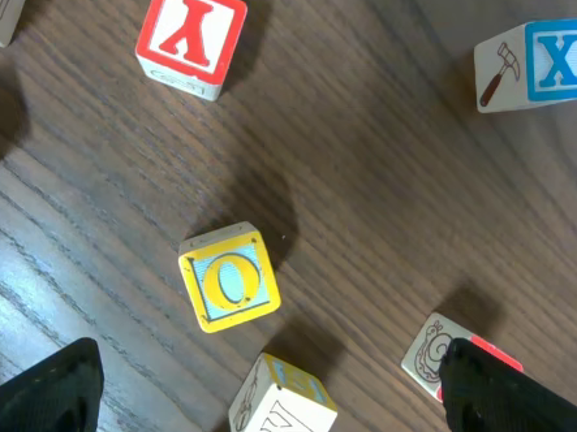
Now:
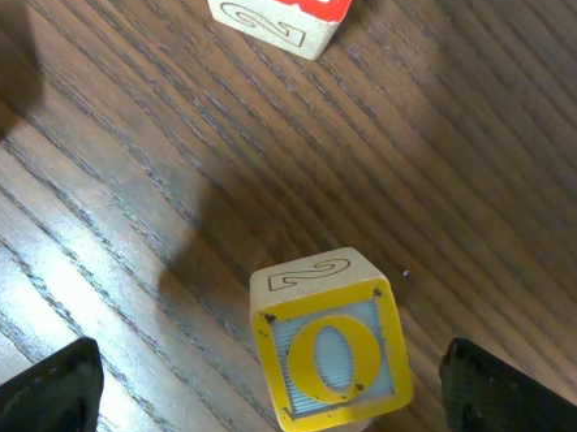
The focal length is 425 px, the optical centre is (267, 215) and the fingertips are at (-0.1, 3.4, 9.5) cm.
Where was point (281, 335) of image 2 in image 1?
[198, 268]
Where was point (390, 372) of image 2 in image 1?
[265, 289]
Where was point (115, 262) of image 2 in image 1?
[85, 241]
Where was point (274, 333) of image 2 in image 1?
[193, 268]
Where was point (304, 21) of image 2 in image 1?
[200, 83]
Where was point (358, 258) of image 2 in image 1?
[248, 225]
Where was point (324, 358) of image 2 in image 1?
[225, 282]
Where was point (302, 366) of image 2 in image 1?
[212, 288]
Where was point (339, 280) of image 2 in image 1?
[232, 236]
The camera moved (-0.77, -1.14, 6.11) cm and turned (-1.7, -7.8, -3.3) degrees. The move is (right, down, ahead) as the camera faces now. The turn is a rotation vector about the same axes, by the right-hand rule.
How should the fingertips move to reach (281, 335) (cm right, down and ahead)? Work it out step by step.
In image 1: (198, 268)
Lens distortion: small
Without the rotation = (198, 268) rotated by (1.7, 7.8, 3.3) degrees = (254, 252)
Shift in y = 252 − 335 = -83 px
Pixels from centre = 252 − 215 = 37 px
Depth = (focal length × move down − pixels from centre × move ahead) ÷ shift = (425 × (-1.14) − 37 × 6.11) ÷ (-83) = (-484.5 − 226.07) ÷ (-83) = -710.57 ÷ (-83) = 8.6 cm
Right of the camera = (x − centre x) × depth ÷ focal length = (281 − 267) × 8.6 ÷ 425 = 0.3 cm
Down from the camera = (y − centre y) × depth ÷ focal length = (335 − 215) × 8.6 ÷ 425 = 2.4 cm
From the fingertips = (right, down, depth) − fingertips = (0.3, 2.4, 8.6) − (-0.1, 3.4, 9.5) = (0.4, -1.0, -0.9) cm
Between the fingers? maybe
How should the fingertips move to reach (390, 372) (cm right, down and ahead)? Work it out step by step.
In image 1: (265, 289)
Lens distortion: small
Without the rotation = (265, 289) rotated by (1.7, 7.8, 3.3) degrees = (319, 278)
Shift in y = 278 − 372 = -94 px
Pixels from centre = 278 − 215 = 63 px
Depth = (focal length × move down − pixels from centre × move ahead) ÷ shift = (425 × (-1.14) − 63 × 6.11) ÷ (-94) = (-484.5 − 384.93) ÷ (-94) = -869.43 ÷ (-94) = 9.2 cm
Right of the camera = (x − centre x) × depth ÷ focal length = (390 − 267) × 9.2 ÷ 425 = 2.7 cm
Down from the camera = (y − centre y) × depth ÷ focal length = (372 − 215) × 9.2 ÷ 425 = 3.4 cm
From the fingertips = (right, down, depth) − fingertips = (2.7, 3.4, 9.2) − (-0.1, 3.4, 9.5) = (2.8, 0.0, -0.3) cm
Between the fingers? maybe
